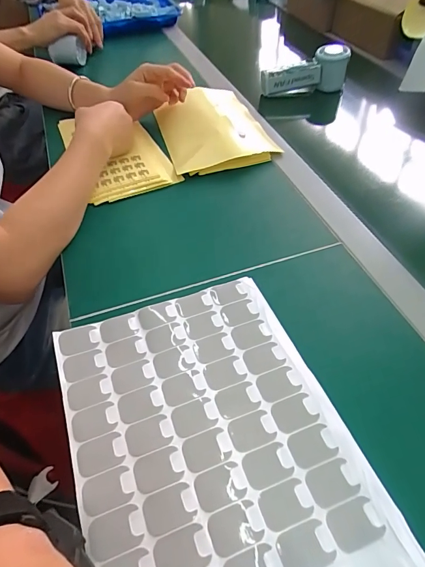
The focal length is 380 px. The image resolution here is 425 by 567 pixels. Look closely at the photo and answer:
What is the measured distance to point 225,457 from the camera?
0.28 meters

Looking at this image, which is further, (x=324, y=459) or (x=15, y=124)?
(x=15, y=124)

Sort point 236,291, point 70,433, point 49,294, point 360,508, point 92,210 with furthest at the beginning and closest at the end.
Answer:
point 49,294
point 92,210
point 236,291
point 70,433
point 360,508

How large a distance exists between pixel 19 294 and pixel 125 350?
14.3 cm

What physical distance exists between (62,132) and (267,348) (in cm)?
52.4

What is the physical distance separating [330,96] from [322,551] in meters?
0.70

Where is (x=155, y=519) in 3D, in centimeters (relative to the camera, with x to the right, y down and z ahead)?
(-3.9, 15.9, 25.8)

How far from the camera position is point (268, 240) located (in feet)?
1.93

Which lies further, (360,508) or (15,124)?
(15,124)

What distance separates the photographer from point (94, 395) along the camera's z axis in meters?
0.32

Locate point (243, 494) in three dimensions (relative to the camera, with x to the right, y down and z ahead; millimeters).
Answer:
(22, 147, 265)

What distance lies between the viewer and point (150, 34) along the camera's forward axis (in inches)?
36.22

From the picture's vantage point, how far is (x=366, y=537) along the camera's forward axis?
0.810ft

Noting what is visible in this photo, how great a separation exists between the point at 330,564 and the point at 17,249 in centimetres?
36.8

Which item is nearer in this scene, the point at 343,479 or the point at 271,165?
the point at 343,479

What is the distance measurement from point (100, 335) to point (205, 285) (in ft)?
0.38

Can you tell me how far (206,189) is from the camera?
0.52 meters

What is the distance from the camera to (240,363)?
0.33 m

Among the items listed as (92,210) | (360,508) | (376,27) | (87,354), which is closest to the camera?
(360,508)

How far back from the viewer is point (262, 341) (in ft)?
1.13

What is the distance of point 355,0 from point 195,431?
0.95 meters

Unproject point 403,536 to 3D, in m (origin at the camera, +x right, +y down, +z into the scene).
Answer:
(0.124, 0.164, 0.247)

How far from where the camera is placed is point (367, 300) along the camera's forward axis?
1.300 feet
